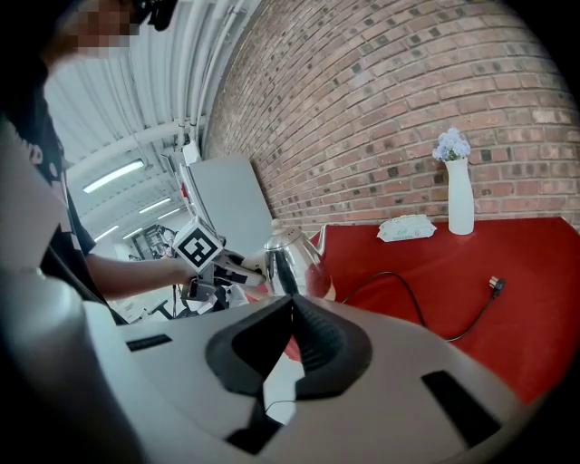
Q: How far does the kettle @ (287,262) sit from the surface at (326,110)? Write "null" for anything that's not in the picture.
A: 71.6 cm
